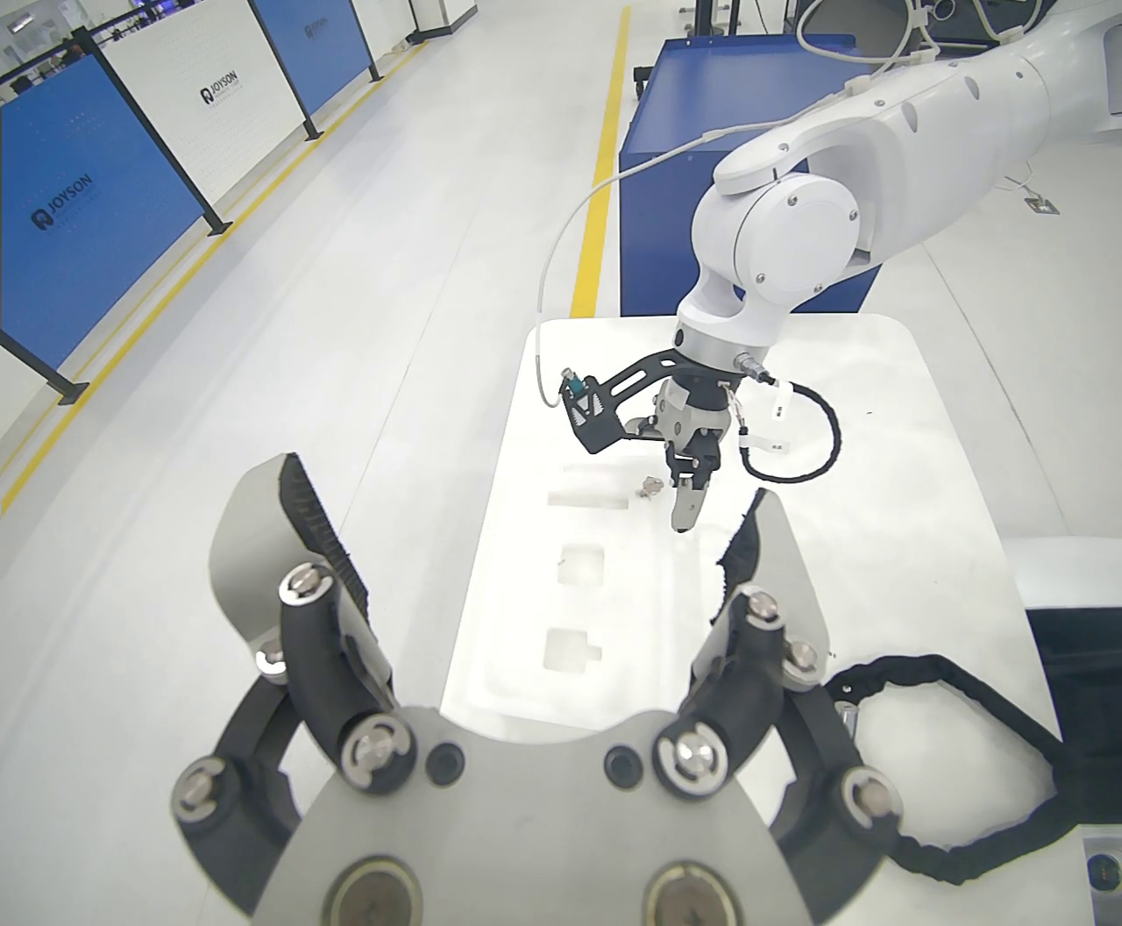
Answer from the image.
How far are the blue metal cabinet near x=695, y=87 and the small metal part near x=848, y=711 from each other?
About 988 mm apart.
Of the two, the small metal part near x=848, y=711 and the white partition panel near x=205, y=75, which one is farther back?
The white partition panel is farther.
